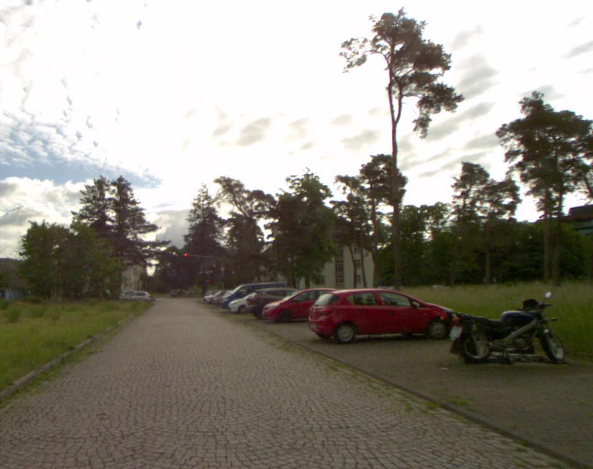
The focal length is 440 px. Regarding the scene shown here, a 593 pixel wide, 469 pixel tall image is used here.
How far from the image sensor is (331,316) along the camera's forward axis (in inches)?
490

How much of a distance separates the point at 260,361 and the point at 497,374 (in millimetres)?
4417

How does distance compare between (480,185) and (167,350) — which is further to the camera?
(480,185)

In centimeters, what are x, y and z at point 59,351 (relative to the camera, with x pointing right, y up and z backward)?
(-593, -290, -981)

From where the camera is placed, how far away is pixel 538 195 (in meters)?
60.0

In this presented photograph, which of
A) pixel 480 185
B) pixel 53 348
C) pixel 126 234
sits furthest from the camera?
pixel 480 185

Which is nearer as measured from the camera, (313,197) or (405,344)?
(405,344)

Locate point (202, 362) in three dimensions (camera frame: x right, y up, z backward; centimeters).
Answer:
(-212, -284, -952)

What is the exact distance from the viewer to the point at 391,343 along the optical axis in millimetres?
13789

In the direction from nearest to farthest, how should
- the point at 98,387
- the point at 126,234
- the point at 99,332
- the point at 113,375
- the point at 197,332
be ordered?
the point at 98,387 → the point at 113,375 → the point at 99,332 → the point at 197,332 → the point at 126,234

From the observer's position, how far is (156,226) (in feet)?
238

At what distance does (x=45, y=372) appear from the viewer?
7.87 metres

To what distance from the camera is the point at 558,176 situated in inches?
2044

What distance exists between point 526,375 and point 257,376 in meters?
4.88

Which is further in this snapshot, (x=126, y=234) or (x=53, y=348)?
(x=126, y=234)

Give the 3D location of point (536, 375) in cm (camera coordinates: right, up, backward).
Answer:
(409, -261, -925)

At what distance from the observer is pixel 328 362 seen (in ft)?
34.3

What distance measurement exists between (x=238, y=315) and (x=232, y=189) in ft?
150

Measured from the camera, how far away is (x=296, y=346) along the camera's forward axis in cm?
1312

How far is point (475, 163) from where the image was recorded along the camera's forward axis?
87139 millimetres

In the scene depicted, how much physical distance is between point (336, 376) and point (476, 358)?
246 centimetres

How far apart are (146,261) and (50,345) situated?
220 feet

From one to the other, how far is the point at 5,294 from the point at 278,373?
137ft
